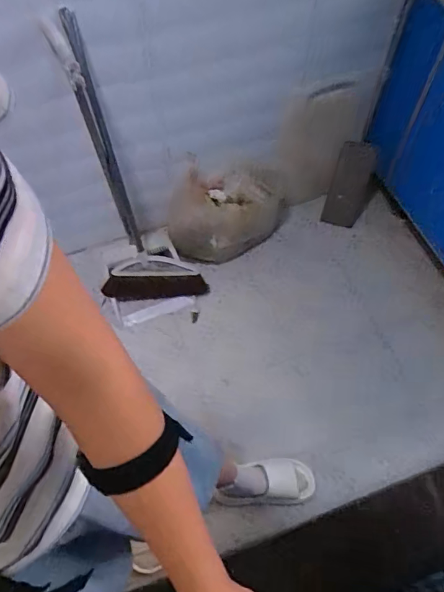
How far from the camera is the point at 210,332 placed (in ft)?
4.645

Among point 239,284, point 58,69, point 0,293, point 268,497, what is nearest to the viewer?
point 0,293

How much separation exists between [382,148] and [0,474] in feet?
4.365

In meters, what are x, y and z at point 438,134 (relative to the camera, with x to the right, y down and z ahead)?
(0.615, -0.457, 1.222)

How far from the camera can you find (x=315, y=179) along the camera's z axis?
1427mm

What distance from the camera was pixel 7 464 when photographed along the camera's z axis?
34.3cm

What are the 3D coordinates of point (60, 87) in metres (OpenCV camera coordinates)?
(-0.375, -0.484, 1.000)

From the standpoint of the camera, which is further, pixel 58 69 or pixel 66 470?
pixel 58 69

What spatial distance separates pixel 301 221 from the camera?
5.151 ft

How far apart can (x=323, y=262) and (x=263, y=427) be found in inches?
23.21

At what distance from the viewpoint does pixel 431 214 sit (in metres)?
1.429

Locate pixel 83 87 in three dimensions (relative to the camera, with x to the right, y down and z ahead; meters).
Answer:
(-0.314, -0.471, 0.975)

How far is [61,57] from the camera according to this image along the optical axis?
939 millimetres

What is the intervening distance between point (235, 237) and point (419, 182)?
62.0cm

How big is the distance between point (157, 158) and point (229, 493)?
100.1cm

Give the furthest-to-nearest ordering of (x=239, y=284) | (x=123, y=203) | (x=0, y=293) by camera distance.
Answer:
(x=239, y=284) > (x=123, y=203) > (x=0, y=293)

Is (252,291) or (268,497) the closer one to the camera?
(268,497)

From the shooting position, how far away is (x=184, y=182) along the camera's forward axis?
1366 millimetres

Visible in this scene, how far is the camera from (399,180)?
4.636 feet

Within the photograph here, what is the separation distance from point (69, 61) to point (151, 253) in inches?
23.67

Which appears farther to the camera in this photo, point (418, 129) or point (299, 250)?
point (299, 250)

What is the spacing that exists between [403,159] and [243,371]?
840 mm

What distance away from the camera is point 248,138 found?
4.087ft
